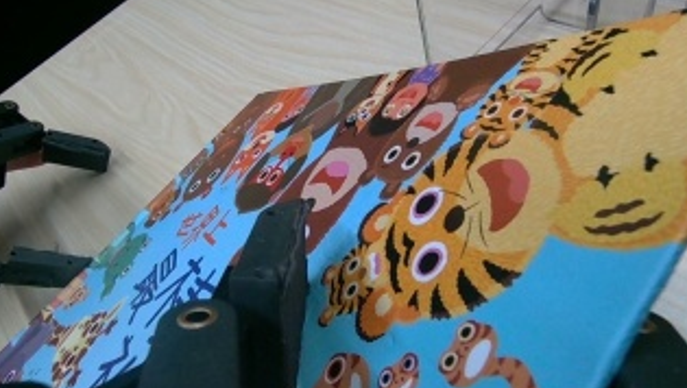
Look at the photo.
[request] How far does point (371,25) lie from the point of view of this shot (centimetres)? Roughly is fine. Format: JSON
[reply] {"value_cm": 35}
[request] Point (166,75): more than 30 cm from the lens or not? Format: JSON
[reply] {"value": true}
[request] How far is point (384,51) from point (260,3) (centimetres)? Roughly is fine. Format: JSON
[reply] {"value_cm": 15}
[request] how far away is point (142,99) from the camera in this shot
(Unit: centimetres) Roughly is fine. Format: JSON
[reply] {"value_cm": 38}
